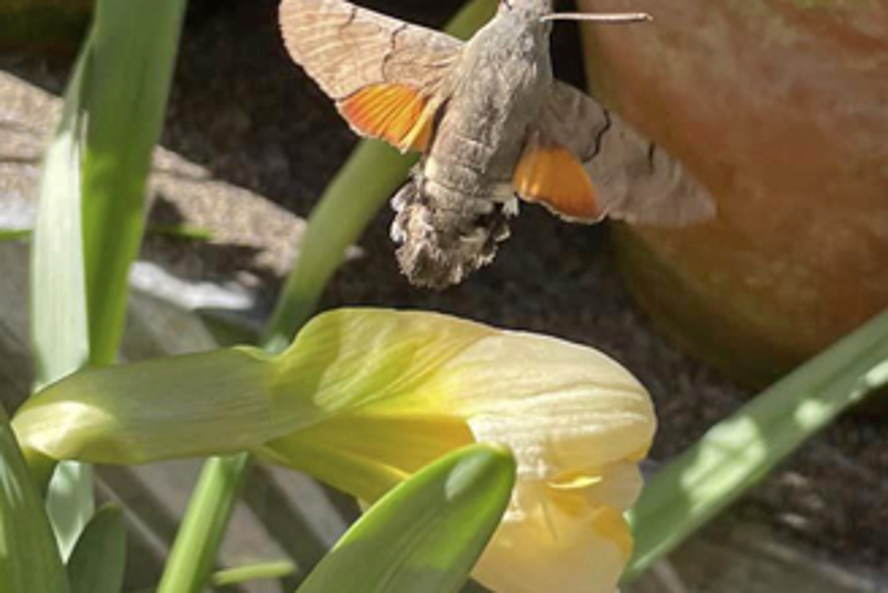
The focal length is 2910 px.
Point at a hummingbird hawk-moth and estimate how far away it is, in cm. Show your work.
Location: (480, 125)
Edge pixels: (280, 17), (707, 217)
Apparent size = sqrt((707 - 280)^2 + (217 - 17)^2) = 472 px
Physical size ≈ 5.6 cm
Depth = focal length * physical size / apparent size = 2910 * 5.6 / 472 = 34.5 cm
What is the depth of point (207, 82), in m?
0.506
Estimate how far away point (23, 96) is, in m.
0.494
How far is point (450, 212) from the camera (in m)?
0.348
